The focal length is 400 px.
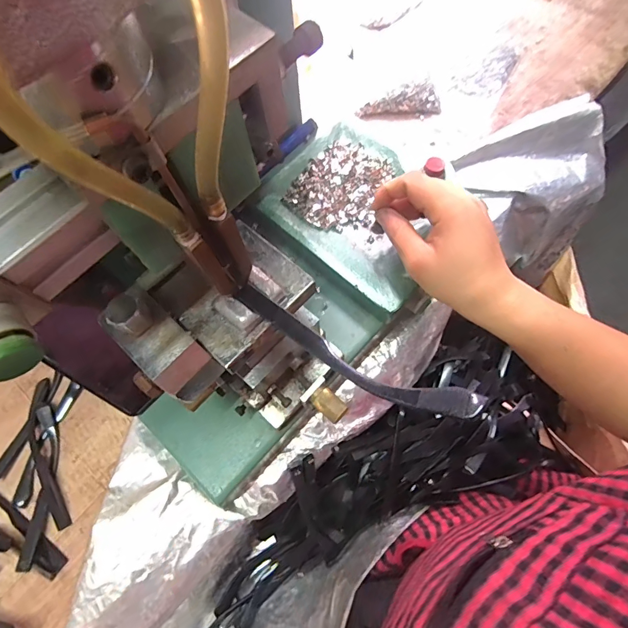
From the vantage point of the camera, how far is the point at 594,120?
0.535 m

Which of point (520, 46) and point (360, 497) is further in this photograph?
point (520, 46)

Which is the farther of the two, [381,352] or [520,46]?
[520,46]

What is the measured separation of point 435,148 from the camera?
566mm

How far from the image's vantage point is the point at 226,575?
19.59 inches

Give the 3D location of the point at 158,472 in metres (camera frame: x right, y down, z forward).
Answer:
(-0.154, 0.157, 0.397)

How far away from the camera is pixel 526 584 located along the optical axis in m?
0.227

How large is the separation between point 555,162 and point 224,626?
71.6cm

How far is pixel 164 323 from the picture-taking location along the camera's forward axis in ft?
0.777

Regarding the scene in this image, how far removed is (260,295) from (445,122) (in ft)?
1.655

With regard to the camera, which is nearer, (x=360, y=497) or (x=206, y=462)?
(x=206, y=462)

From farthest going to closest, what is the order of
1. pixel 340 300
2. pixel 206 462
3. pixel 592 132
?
pixel 592 132, pixel 340 300, pixel 206 462

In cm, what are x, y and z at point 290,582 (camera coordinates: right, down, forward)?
(-2.9, 33.0, 49.2)

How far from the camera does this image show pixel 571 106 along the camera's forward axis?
21.35 inches

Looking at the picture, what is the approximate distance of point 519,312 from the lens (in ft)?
1.043

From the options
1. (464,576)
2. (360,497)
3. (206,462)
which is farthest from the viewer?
(360,497)

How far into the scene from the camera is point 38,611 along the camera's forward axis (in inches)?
14.73

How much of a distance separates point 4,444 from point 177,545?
0.229 m

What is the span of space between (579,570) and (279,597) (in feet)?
1.258

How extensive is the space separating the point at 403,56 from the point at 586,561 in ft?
2.251

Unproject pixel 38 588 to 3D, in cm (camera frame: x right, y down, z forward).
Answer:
(-26.1, 26.0, 38.0)

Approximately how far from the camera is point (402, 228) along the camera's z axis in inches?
13.41

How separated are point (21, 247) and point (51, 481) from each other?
0.357m
